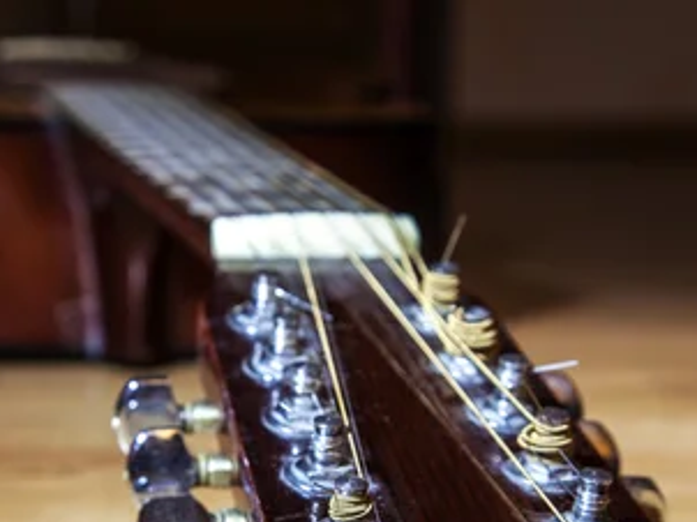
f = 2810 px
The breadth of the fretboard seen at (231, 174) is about 44 millimetres.
